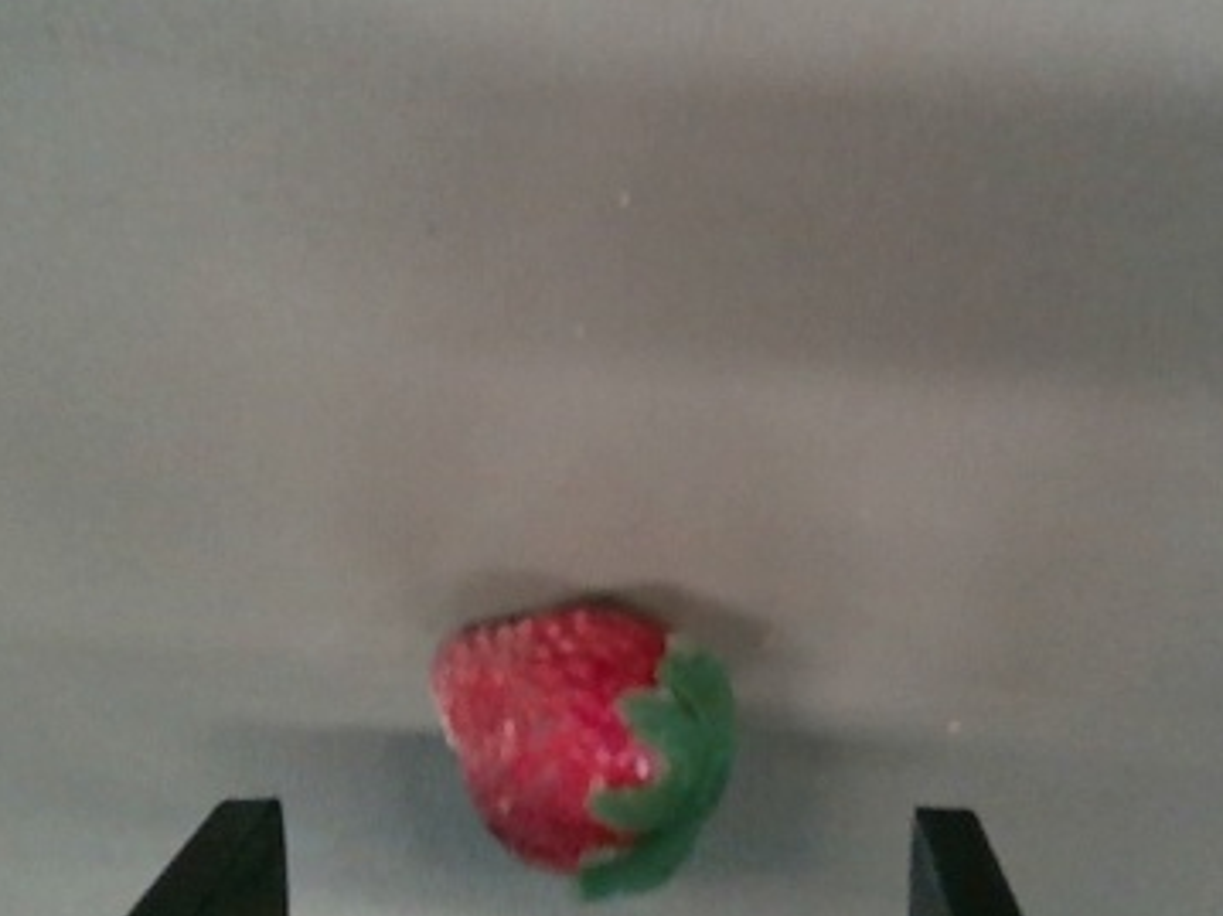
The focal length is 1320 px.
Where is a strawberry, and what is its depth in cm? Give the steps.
Location: (587, 727)
Edge pixels: (562, 607), (626, 890)
Apparent size = sqrt((626 - 562)**2 + (890 - 607)**2) = 290 px
True size ~ 3.2 cm
Distance = focal length * true size / apparent size = 1320 * 3.2 / 290 = 14.6 cm
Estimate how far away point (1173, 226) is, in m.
0.141
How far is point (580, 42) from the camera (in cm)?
13.9
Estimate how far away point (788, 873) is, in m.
0.173
